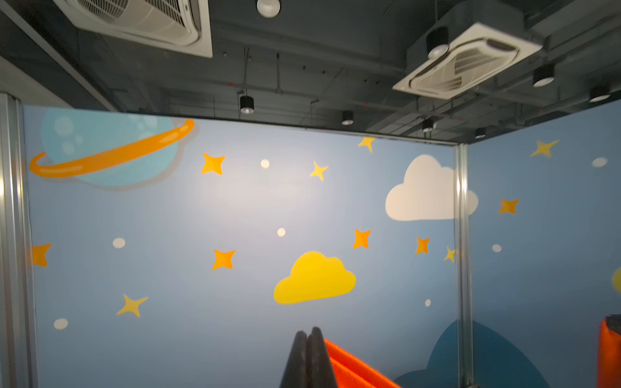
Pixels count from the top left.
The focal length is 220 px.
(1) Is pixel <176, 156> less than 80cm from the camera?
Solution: Yes
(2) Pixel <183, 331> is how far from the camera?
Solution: Roughly 48.0cm
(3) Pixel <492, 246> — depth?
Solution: Roughly 72.0cm
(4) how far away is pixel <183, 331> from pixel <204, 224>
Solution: Roughly 22.3cm
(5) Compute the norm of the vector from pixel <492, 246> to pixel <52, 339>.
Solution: Roughly 113.4cm
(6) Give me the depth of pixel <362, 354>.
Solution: Roughly 65.8cm
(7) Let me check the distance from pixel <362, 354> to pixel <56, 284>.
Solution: Roughly 74.2cm
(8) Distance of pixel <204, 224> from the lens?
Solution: Roughly 49.3cm
